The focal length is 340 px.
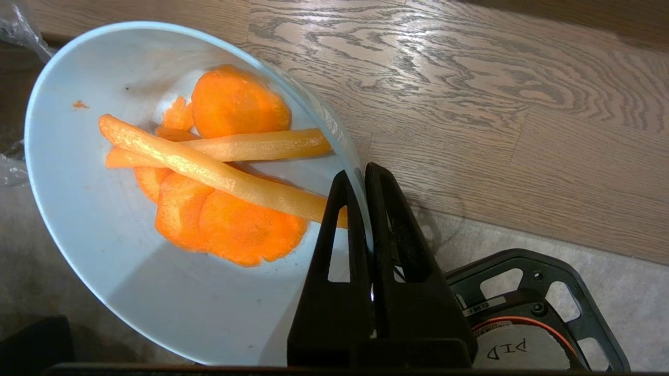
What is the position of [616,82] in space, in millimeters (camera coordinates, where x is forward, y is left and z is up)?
(674, -571, 216)

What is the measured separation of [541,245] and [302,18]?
75.0 centimetres

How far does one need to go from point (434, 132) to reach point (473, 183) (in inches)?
5.89

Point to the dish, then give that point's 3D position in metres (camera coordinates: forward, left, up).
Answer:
(104, 260), at (0.158, 0.108, -0.034)

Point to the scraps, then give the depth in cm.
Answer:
[224, 173], 12.2 cm

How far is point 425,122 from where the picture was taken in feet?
2.426

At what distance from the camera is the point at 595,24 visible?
0.646m

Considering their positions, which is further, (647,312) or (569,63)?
(647,312)

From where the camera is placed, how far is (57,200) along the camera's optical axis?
14.1 cm

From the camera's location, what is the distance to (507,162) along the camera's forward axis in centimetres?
74.8

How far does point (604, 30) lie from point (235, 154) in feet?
2.703

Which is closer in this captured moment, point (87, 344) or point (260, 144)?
point (260, 144)

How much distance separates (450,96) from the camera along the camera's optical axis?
71.7 centimetres

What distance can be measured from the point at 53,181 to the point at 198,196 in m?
0.062

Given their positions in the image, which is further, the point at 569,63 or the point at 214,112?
the point at 569,63

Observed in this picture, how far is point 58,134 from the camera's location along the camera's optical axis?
129 mm

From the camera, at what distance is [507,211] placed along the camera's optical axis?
783 mm

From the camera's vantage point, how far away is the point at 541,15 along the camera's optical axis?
652 millimetres

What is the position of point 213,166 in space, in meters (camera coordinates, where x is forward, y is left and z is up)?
(0.121, 0.044, 0.008)
